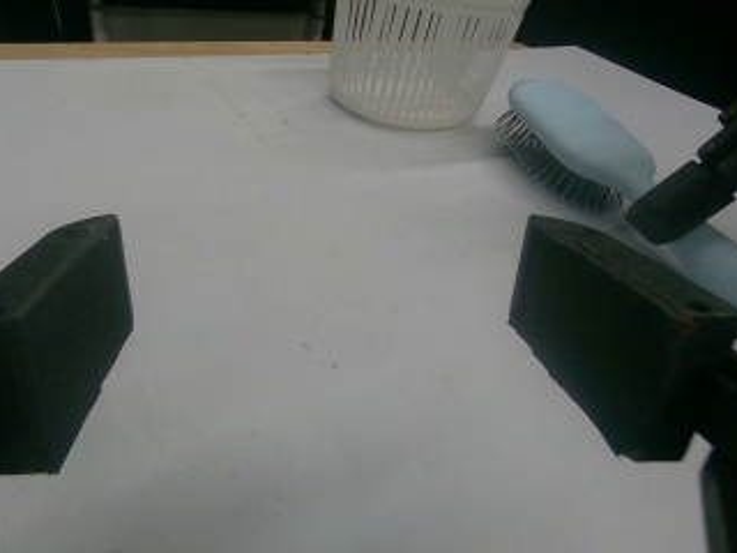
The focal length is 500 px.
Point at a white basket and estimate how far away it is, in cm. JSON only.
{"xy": [420, 49], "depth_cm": 32.9}
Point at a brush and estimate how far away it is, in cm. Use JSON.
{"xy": [579, 155], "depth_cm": 30.1}
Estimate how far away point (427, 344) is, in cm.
20.7
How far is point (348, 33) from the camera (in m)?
0.35
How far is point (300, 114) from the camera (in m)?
0.37
